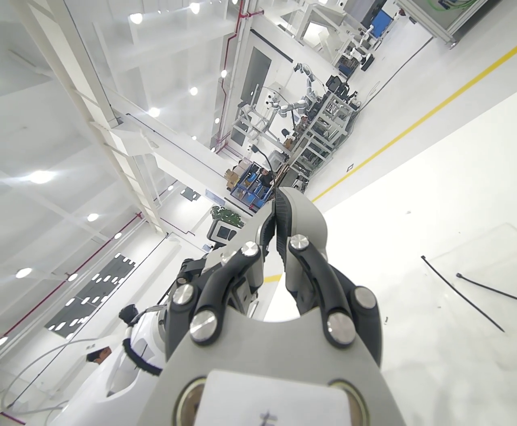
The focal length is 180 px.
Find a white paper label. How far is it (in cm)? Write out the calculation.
Location: (234, 398)
Edge pixels: (202, 398), (347, 398)
Apparent size = 347 - 202 = 145 px
Physical size: about 3.8 cm
Depth = focal length * physical size / apparent size = 180 * 3.8 / 145 = 4.7 cm
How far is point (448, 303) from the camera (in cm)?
22.2
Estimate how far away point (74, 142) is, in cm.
388.8
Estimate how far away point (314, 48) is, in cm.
509.5
